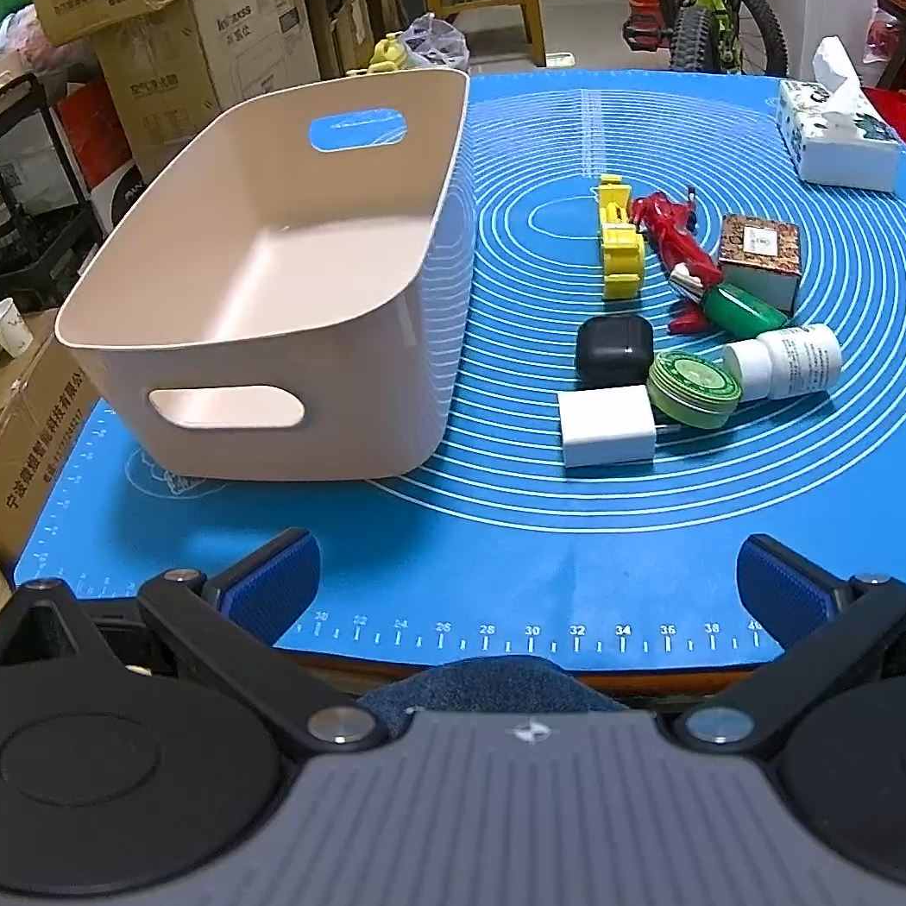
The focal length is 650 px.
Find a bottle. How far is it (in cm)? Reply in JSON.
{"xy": [798, 360], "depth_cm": 31.7}
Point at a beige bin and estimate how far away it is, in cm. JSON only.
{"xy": [328, 352], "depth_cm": 24.0}
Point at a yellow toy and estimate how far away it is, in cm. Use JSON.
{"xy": [620, 242], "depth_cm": 38.2}
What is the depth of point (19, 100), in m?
0.705
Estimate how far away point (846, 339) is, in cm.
37.1
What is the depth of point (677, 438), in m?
0.329
